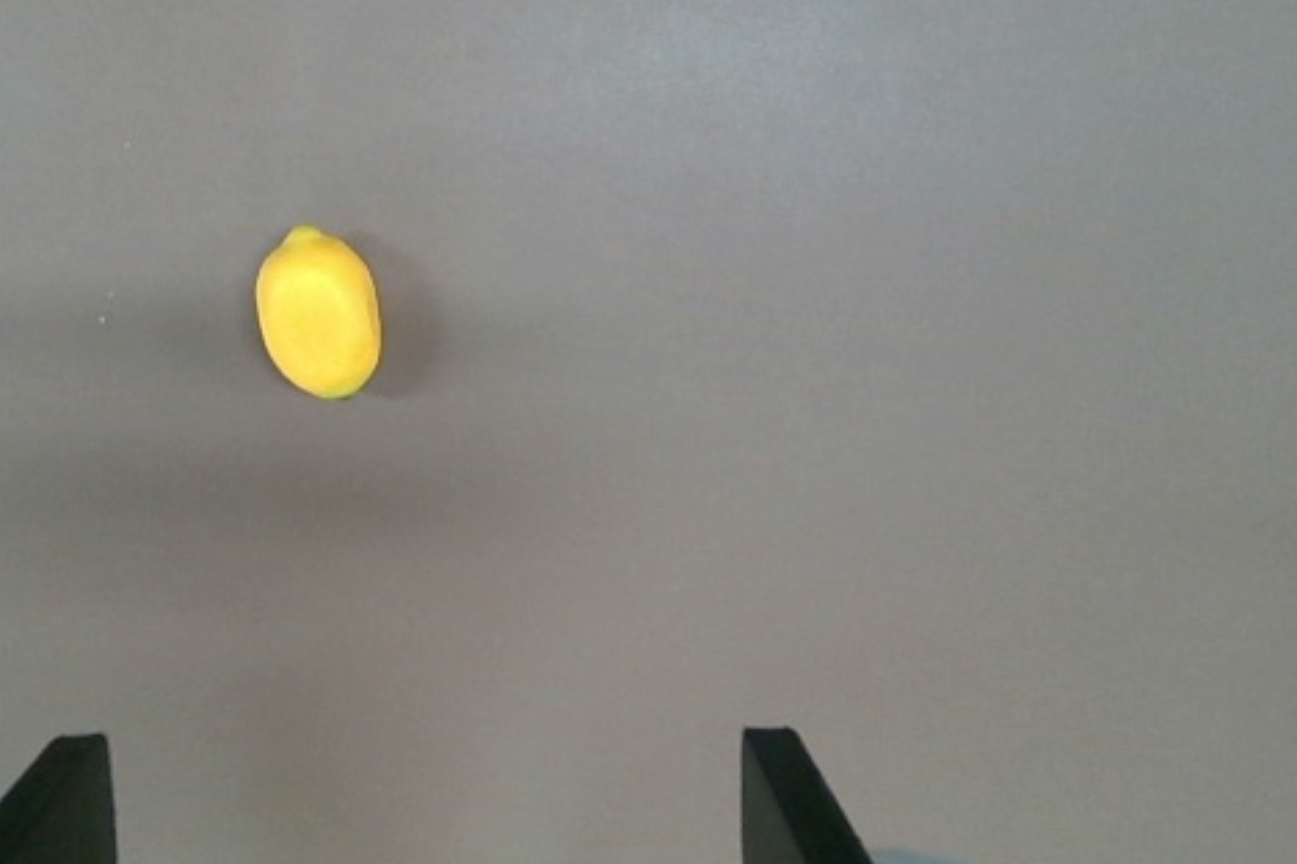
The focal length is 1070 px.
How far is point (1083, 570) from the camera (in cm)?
60.3
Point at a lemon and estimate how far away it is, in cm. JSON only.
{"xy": [315, 285], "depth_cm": 53.8}
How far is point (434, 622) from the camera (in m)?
0.624
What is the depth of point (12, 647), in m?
0.638
